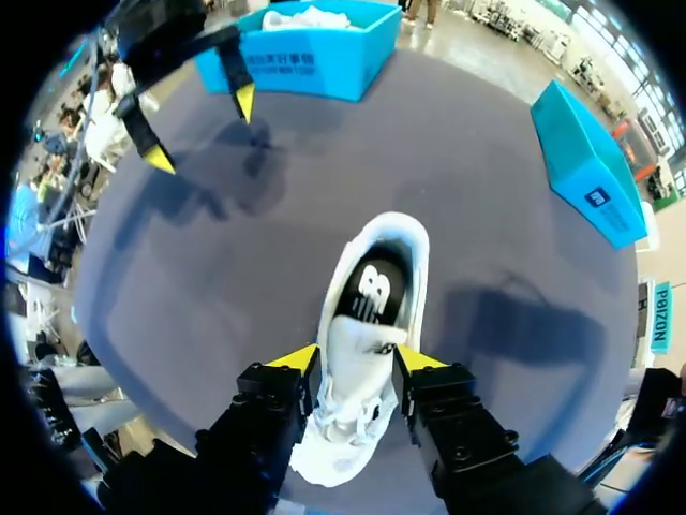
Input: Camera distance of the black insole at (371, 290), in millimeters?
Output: Estimated at 211 mm.
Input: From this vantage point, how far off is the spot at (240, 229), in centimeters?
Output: Maybe 26.2 cm.
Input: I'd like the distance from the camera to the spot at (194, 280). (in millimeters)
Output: It's 244 mm away.
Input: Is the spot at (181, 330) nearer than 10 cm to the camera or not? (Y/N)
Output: N
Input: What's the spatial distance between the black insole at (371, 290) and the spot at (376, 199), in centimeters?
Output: Around 12.7 cm, point to point.
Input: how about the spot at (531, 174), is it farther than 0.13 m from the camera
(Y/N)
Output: Y
